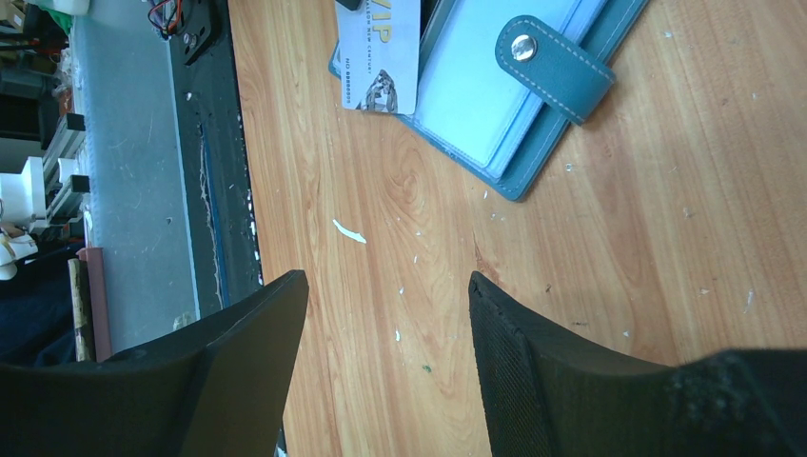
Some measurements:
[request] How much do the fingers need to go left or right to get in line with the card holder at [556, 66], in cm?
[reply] right: 6.3 cm
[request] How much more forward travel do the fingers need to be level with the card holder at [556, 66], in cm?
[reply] 6.0 cm
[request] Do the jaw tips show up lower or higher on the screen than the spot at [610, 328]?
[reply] higher
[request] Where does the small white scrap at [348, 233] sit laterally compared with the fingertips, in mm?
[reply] left: 27 mm
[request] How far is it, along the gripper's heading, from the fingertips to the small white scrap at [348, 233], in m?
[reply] 0.083 m
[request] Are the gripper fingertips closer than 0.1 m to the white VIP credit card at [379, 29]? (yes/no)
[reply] no
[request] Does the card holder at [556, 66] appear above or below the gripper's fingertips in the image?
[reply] above
